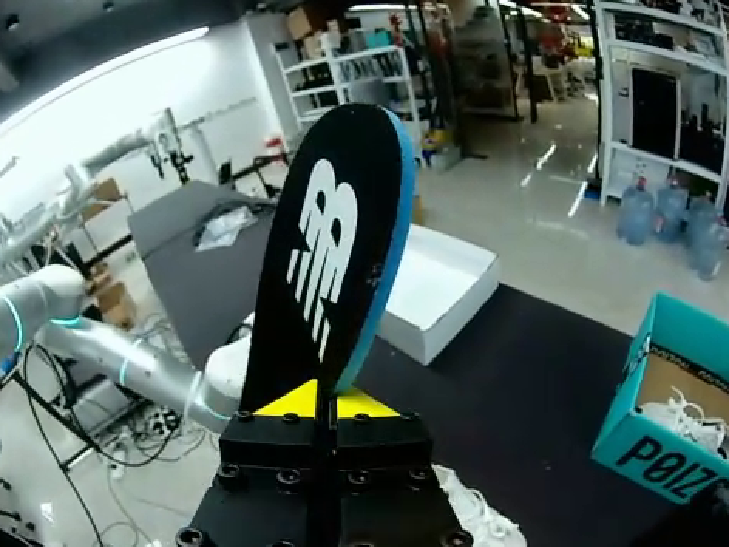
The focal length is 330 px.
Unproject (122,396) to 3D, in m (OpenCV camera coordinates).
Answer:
(-1.341, 0.717, 1.383)

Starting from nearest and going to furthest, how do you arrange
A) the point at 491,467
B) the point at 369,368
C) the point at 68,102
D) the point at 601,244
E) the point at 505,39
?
the point at 491,467 < the point at 369,368 < the point at 601,244 < the point at 68,102 < the point at 505,39

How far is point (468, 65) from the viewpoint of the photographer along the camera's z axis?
473.3 centimetres

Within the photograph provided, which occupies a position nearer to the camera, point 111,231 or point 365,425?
point 365,425

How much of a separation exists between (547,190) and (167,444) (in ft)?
11.425

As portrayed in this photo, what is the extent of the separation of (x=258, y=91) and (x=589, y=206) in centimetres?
479.8

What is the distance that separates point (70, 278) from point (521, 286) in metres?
2.056

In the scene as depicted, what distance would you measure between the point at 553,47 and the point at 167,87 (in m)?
6.603

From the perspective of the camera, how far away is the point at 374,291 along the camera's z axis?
9.6 cm

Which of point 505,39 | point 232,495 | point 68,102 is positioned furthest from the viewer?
point 505,39

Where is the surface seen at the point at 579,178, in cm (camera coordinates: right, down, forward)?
(225.3, -94.3, 274.4)

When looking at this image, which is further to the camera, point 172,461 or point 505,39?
point 505,39

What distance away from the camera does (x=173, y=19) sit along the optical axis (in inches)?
114.25

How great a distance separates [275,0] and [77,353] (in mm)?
5422

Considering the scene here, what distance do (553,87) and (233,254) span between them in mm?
6543

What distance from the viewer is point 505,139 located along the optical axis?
393.7 centimetres

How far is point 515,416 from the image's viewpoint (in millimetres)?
502

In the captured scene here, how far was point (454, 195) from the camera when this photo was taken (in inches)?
114.46

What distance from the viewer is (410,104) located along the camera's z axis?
10.791 feet

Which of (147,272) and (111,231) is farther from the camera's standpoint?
(111,231)

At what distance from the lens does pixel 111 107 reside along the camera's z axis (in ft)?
9.810

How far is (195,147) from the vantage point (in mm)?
3524

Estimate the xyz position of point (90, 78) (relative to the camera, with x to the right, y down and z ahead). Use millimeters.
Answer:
(-3485, -2572, 2532)
